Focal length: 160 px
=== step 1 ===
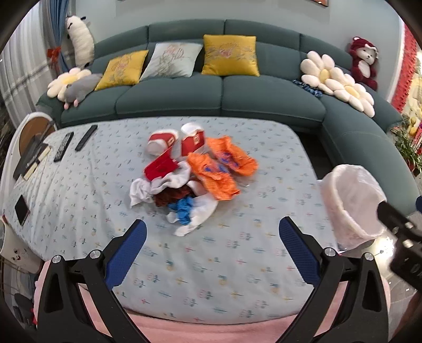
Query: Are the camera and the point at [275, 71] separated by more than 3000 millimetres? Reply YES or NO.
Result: NO.
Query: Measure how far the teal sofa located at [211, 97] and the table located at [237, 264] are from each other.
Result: 852 millimetres.
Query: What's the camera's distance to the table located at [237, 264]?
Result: 254 millimetres.
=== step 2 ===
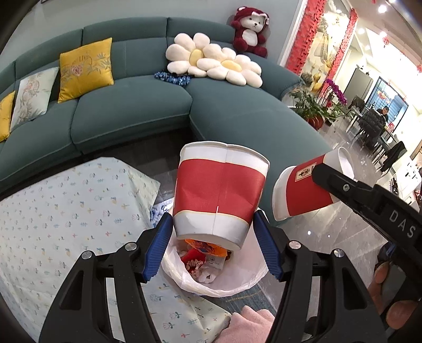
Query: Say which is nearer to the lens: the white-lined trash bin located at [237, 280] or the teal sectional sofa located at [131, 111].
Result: The white-lined trash bin.
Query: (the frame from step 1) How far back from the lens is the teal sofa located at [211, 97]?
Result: 869 millimetres.
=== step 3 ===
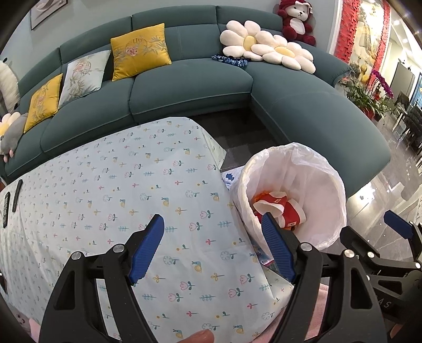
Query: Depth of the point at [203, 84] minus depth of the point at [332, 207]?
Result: 471 millimetres.
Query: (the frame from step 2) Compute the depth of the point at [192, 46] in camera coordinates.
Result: 1026 millimetres.
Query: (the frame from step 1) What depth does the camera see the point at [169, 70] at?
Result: 981 millimetres.
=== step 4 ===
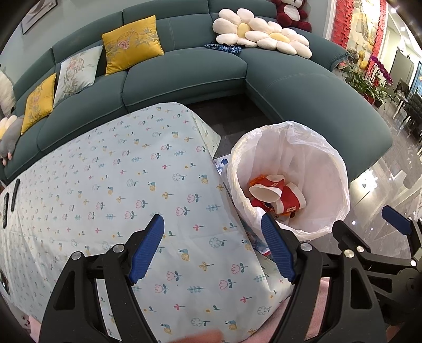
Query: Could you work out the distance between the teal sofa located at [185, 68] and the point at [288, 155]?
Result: 683 millimetres.
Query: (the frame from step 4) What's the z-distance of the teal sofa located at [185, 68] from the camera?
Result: 716 millimetres.
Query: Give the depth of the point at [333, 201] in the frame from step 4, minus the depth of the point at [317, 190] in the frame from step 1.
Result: -94 millimetres.
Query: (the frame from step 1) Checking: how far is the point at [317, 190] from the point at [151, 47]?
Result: 1607 millimetres.
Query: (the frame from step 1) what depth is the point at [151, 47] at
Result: 1087 millimetres.
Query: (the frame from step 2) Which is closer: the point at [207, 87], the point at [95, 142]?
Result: The point at [95, 142].
